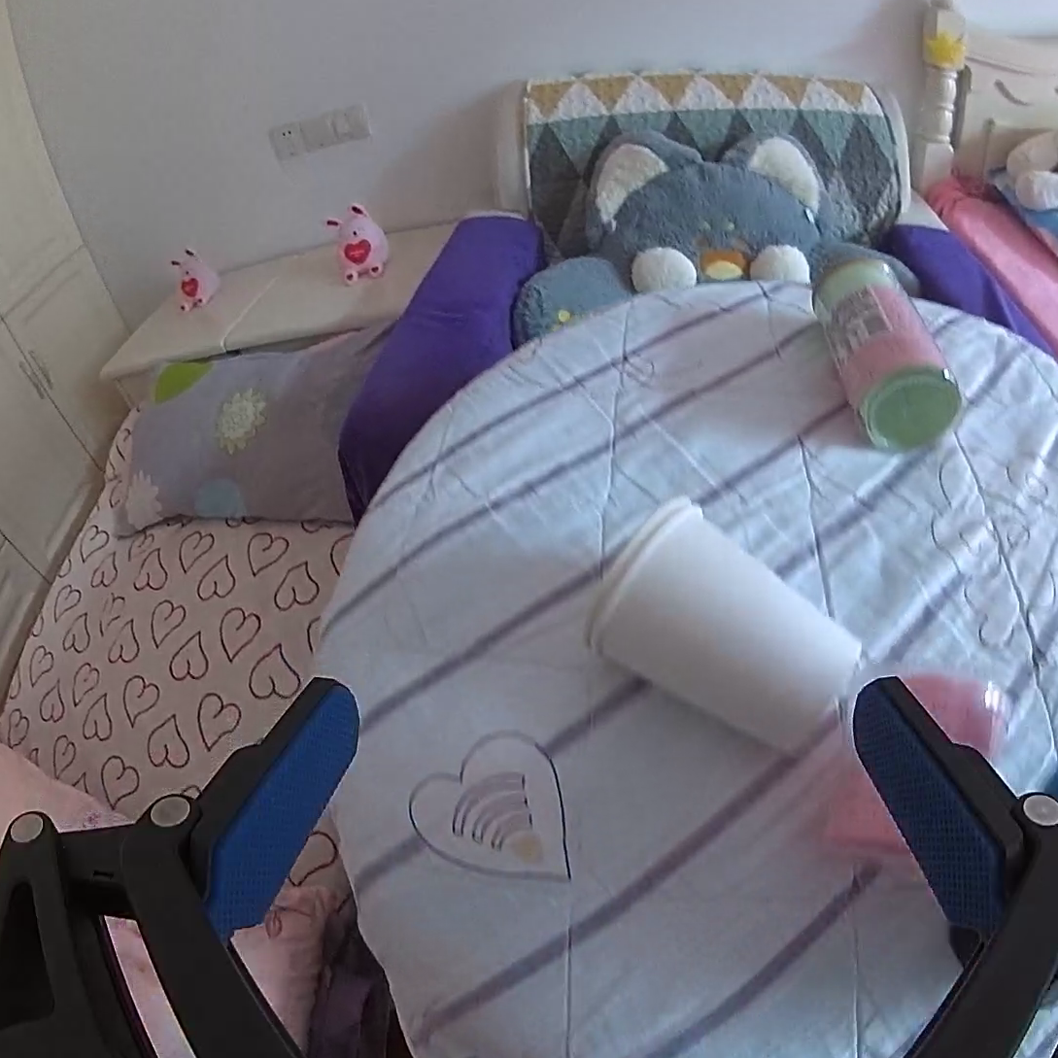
Operator: Check whether the width of the white paper cup is under 40 millimeters. Write 1 for yes and 0 for no.
Robot: 0
Operator: How much is the distance from the patterned cushion at [849, 127] to the grey plush toy at [676, 219]?
Robot: Around 405 millimeters
Operator: the grey plush toy or the white paper cup nearer to camera
Robot: The white paper cup
